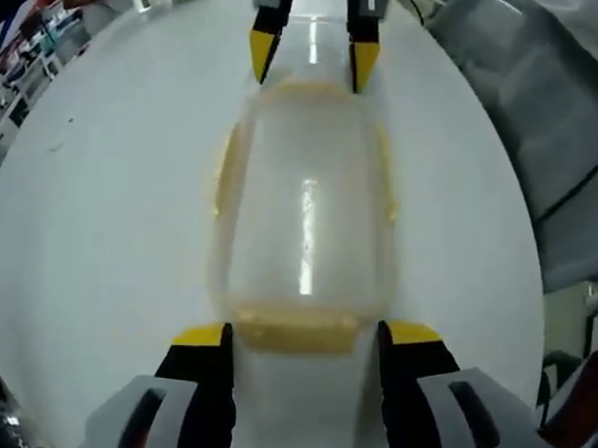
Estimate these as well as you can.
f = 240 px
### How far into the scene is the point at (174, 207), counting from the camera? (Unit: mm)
About 158mm.

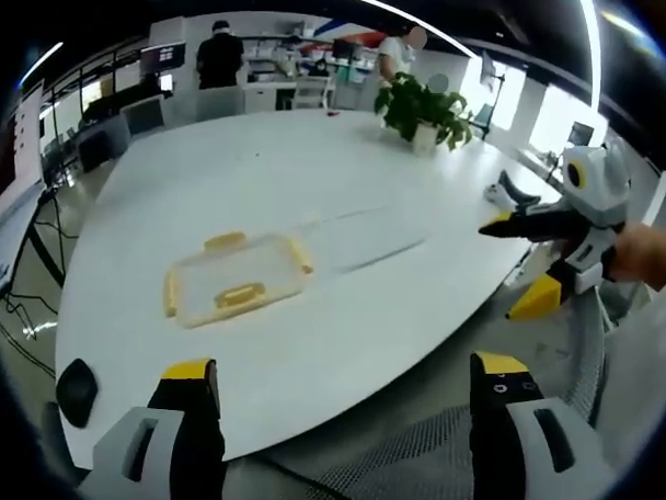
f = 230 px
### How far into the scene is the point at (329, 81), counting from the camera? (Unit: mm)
About 2502mm.

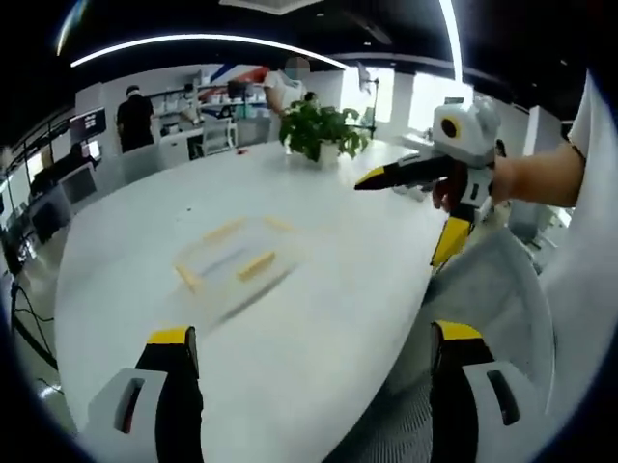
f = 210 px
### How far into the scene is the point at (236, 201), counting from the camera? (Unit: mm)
About 553mm.

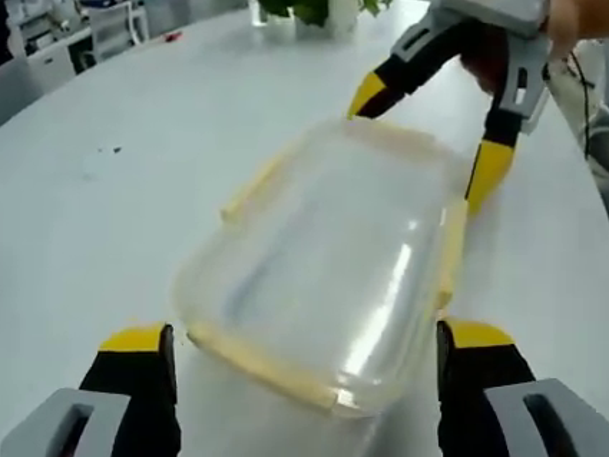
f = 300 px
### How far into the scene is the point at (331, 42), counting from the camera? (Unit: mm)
About 593mm.

